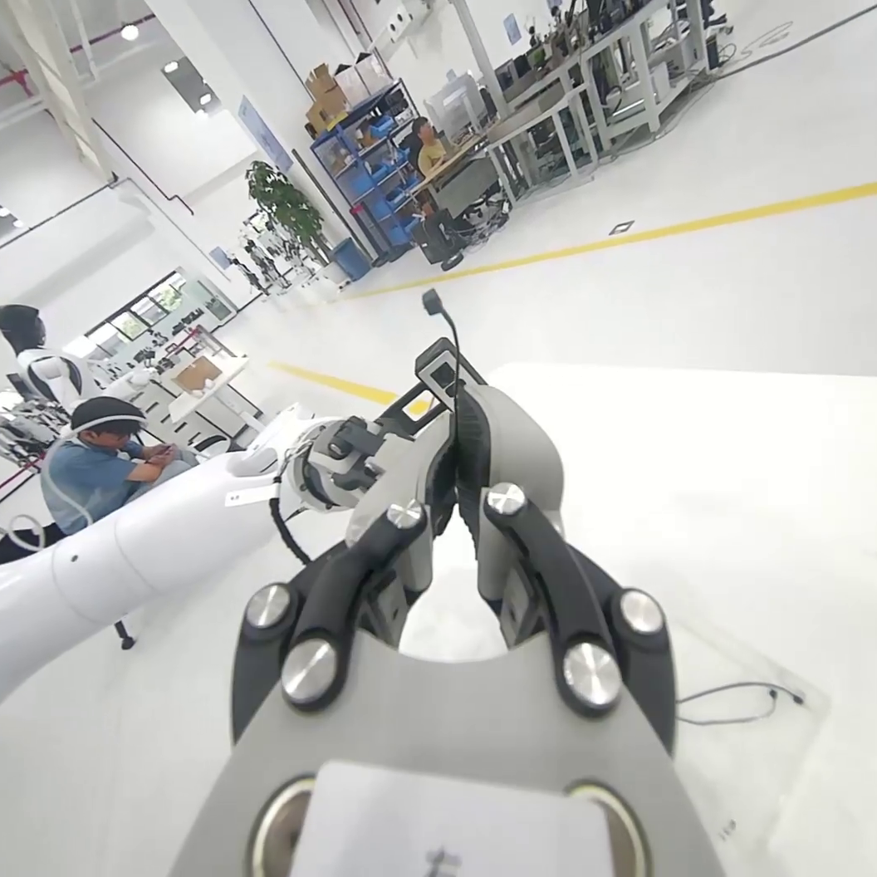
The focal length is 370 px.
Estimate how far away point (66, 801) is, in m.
1.460
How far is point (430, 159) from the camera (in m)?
4.030
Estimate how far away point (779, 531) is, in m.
0.305
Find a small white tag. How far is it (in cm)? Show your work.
Pixel: (373, 820)
Edge pixels: (306, 819), (605, 819)
Size in pixels = 605 − 306 = 299 px
Real size ≈ 3.5 cm
Depth = focal length × real size ÷ size in pixels = 370 × 3.5 ÷ 299 = 4.3 cm
